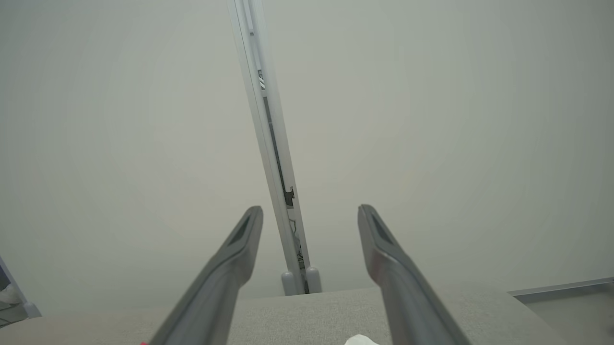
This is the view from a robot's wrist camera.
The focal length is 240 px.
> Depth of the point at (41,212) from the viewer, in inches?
27 inches.
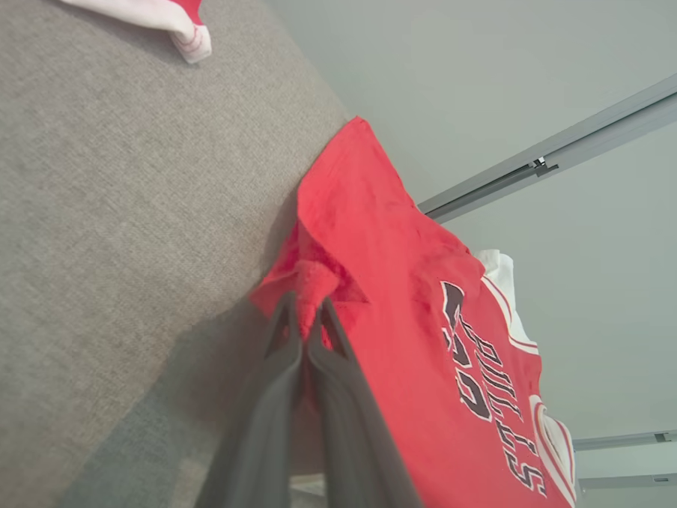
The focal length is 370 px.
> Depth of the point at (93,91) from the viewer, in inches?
5 inches.
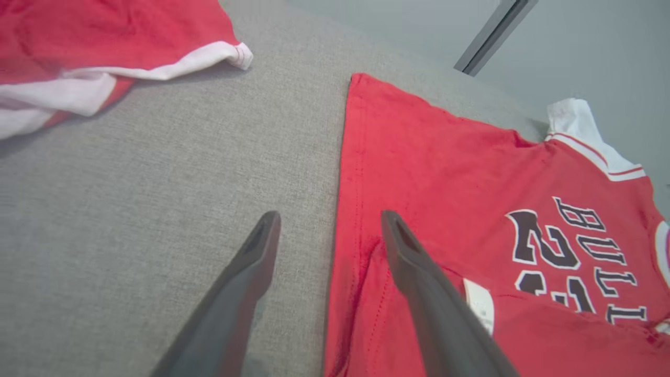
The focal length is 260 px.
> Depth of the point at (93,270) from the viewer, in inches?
5 inches.
